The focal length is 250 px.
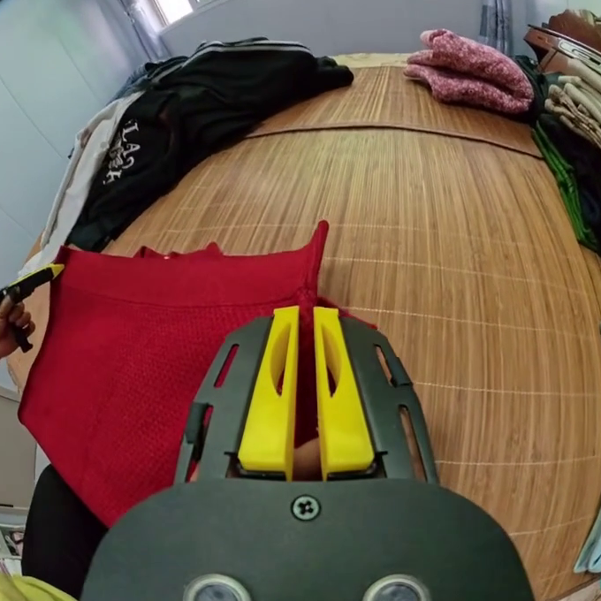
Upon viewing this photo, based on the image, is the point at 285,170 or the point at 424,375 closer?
the point at 424,375

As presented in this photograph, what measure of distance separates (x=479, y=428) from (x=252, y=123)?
0.734 m

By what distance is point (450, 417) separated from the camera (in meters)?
0.186

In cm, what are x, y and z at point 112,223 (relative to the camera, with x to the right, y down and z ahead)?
(-45.8, -19.6, 49.0)

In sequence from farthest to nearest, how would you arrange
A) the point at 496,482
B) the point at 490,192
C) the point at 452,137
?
the point at 452,137 > the point at 490,192 > the point at 496,482

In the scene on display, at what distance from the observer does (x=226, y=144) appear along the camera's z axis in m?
0.541

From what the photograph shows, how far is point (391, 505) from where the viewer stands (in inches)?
1.59

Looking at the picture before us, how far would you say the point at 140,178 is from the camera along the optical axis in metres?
0.485

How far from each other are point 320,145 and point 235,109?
10.98 inches

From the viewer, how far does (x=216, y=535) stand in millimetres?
36

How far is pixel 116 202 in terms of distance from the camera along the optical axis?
49.1cm

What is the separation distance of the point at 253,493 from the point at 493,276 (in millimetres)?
318

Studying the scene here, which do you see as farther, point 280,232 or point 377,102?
point 377,102

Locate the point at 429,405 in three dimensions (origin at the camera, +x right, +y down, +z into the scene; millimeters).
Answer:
(119, 95, 197)

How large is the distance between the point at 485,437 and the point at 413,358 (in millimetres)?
107

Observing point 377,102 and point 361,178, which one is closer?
point 361,178

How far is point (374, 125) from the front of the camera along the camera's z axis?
43.6cm

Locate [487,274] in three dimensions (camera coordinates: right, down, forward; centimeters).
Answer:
(22.0, -3.5, 24.2)

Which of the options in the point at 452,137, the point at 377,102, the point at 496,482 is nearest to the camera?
the point at 496,482

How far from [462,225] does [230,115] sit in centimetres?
57.5

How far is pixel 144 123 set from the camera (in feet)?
1.617

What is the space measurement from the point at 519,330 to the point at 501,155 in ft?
1.225

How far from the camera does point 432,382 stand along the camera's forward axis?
8.10 inches
